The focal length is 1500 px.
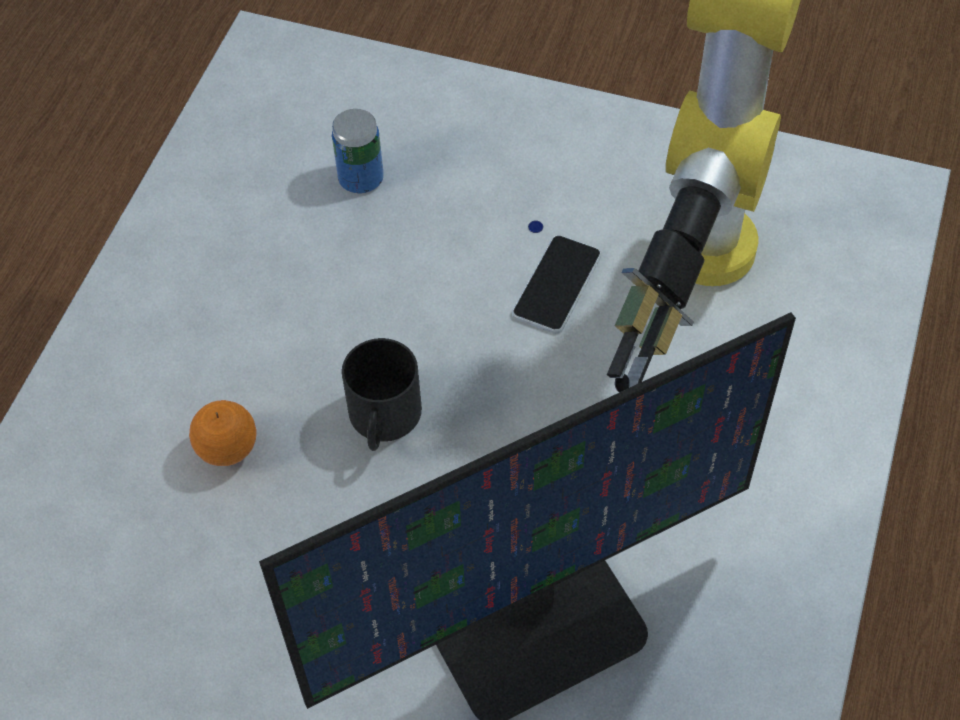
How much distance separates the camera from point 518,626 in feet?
5.566

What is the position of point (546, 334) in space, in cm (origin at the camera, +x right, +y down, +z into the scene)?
(8.5, -3.3, 192.7)

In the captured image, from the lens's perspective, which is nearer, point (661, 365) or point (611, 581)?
point (611, 581)

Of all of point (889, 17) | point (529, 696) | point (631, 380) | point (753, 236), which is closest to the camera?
point (631, 380)

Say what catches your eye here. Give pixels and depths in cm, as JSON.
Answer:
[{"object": "jar", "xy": [357, 151], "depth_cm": 198.3}, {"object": "mug", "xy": [382, 380], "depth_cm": 188.8}]

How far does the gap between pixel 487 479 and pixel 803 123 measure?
199.2 cm

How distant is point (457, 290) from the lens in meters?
1.968

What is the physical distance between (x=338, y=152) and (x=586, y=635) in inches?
28.77

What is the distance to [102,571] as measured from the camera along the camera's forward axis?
175.4 cm

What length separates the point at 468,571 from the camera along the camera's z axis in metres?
1.494

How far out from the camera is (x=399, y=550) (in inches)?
54.42

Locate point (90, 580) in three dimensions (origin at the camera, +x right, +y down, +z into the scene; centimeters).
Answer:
(-45.4, 25.7, 174.8)

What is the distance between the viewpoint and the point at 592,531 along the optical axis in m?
1.570

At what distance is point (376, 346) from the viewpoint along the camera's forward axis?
1.826 meters

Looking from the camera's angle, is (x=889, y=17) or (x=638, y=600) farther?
(x=889, y=17)

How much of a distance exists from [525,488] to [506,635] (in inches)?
13.29

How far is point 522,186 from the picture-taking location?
2.063 meters

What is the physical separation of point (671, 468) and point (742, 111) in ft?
1.250
